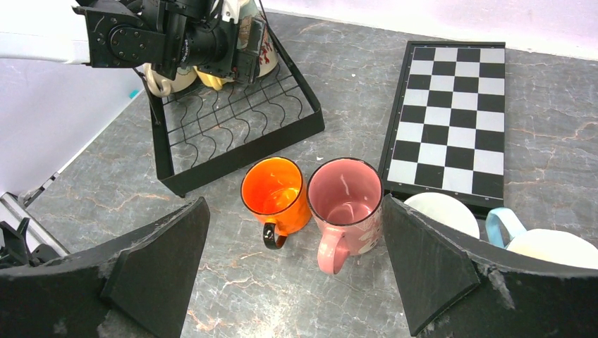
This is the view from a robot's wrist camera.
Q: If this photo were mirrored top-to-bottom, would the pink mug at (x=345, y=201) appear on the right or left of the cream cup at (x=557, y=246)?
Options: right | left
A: left
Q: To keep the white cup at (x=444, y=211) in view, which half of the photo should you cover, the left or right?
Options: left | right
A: left
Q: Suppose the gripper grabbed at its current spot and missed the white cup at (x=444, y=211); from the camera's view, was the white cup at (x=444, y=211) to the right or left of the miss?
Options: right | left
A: right
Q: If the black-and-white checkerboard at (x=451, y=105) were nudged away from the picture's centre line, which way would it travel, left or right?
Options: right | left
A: right
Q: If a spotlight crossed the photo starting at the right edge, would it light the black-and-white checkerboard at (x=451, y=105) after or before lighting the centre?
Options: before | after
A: before
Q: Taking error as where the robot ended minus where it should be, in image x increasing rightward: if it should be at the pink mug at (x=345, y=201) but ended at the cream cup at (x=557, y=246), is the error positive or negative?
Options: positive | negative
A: positive
